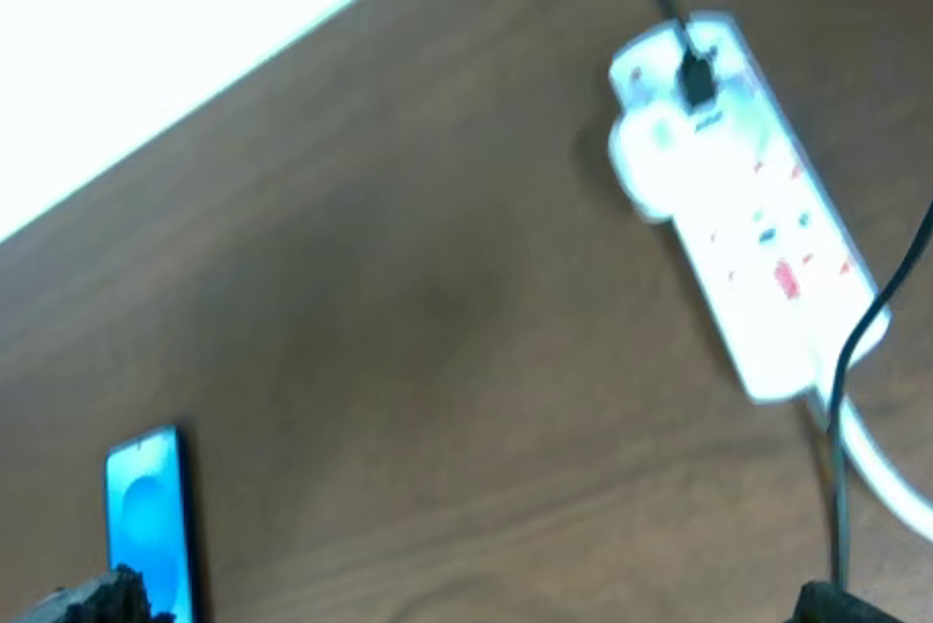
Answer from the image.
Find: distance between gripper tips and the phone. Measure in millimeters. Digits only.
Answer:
448
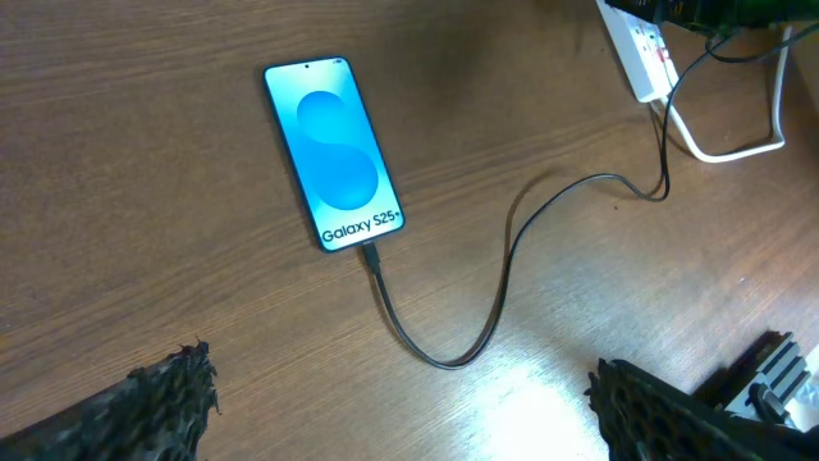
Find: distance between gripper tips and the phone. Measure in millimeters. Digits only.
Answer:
265
